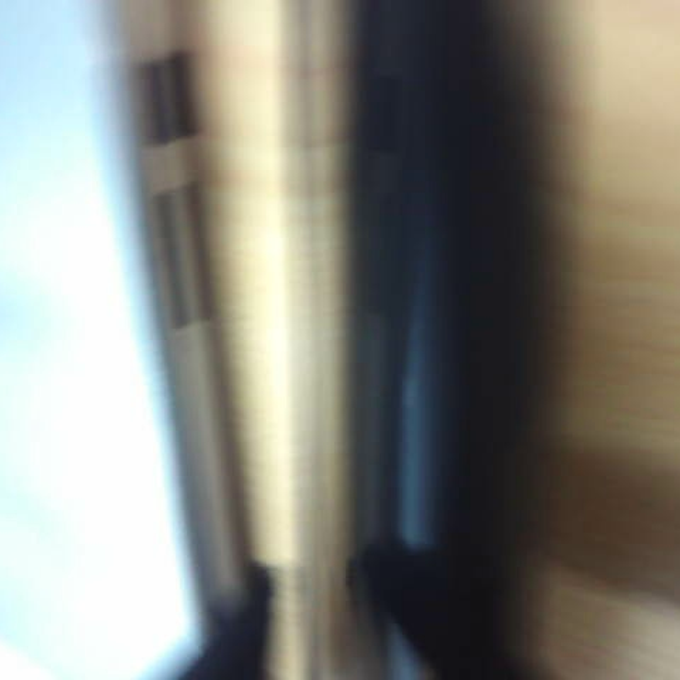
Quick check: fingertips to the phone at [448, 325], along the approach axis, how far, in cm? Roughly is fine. 4 cm
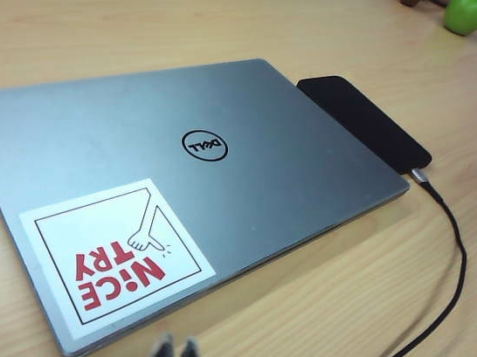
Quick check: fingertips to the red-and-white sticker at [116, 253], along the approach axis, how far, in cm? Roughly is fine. 13 cm
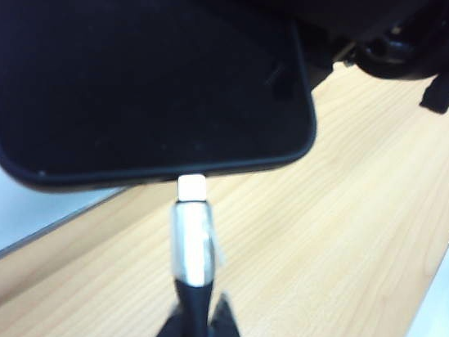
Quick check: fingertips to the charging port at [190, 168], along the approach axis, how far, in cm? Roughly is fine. 1 cm
